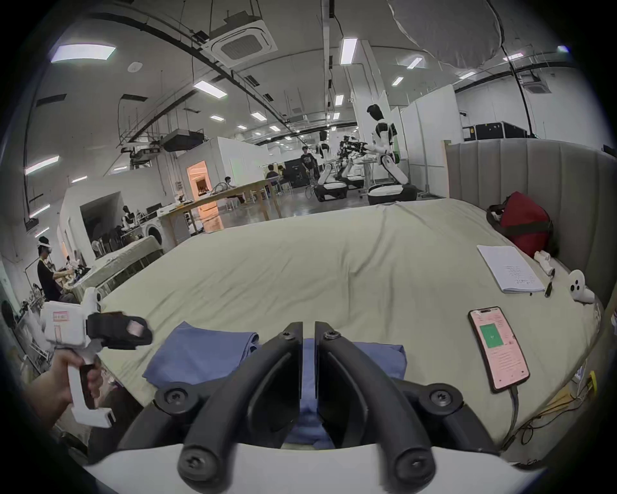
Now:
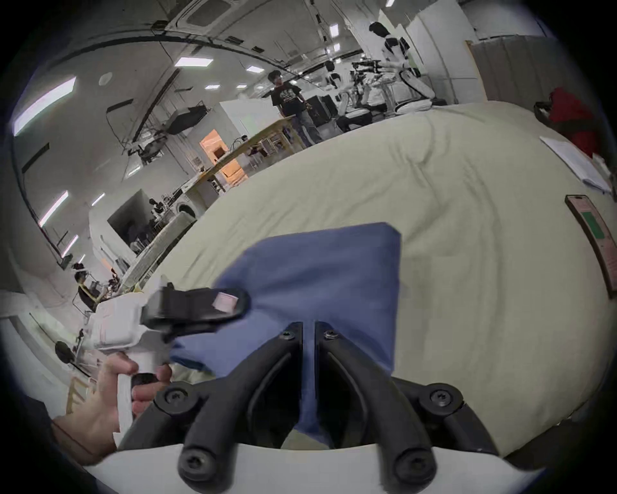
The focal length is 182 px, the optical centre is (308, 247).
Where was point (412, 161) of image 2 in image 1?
[348, 269]
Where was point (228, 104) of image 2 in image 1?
[224, 140]
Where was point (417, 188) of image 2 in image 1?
[339, 298]
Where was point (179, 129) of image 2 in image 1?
[173, 148]
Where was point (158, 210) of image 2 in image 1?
[128, 220]
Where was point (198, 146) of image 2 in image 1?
[184, 171]
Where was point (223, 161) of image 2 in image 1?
[202, 200]
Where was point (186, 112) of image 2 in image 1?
[186, 134]
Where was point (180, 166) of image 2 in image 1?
[162, 185]
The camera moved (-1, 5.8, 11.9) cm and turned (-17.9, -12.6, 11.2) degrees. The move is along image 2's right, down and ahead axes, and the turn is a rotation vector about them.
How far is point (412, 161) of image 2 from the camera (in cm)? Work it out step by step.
In image 1: (348, 269)
Lens distortion: too large to triangulate
Depth by eye ≈ 29.6 cm
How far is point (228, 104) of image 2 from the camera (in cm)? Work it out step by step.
In image 1: (224, 140)
Lens distortion: too large to triangulate
Depth by eye ≈ 514.1 cm
